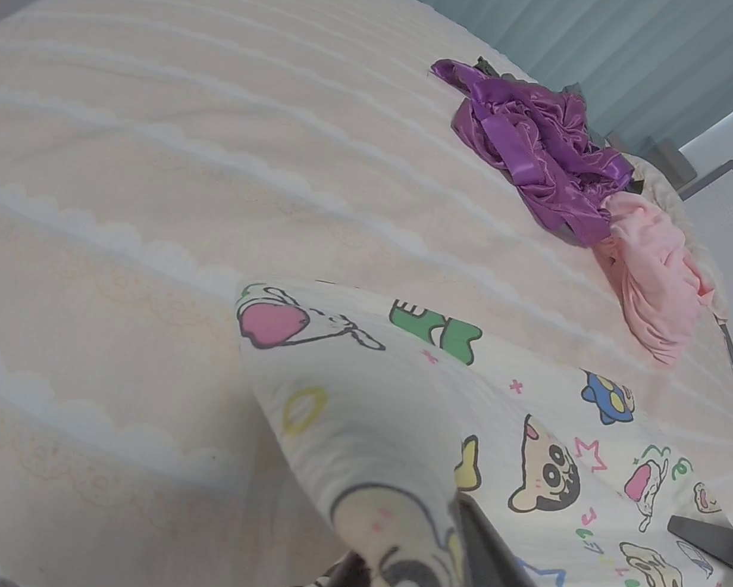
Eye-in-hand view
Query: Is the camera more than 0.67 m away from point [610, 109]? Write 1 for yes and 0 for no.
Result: 1
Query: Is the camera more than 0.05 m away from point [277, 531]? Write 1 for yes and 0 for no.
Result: 1
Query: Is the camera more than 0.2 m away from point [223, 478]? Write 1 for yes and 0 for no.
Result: 0
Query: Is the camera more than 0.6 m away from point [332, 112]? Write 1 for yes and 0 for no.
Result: 0
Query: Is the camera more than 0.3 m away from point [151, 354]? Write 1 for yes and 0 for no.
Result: 0
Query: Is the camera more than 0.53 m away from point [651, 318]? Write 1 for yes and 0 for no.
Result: 0
